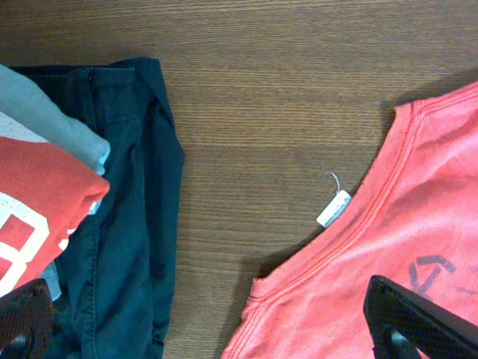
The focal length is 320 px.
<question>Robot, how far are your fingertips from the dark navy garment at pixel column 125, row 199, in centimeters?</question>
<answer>About 15.2cm.</answer>
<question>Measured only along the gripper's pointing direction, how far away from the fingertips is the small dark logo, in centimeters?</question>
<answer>About 11.7cm.</answer>
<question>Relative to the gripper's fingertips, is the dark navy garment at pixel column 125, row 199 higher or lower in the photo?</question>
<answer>Higher.</answer>
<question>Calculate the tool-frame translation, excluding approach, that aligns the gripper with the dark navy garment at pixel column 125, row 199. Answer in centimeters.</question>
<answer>Left 6.2cm; down 4.3cm.</answer>
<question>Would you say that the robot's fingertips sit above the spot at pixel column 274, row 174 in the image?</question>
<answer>No.</answer>
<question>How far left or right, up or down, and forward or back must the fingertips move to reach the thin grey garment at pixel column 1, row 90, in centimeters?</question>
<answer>Left 13.1cm; up 3.5cm; forward 13.3cm.</answer>
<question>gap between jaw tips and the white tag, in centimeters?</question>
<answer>About 18.6cm.</answer>
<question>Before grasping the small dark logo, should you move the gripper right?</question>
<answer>Yes.</answer>
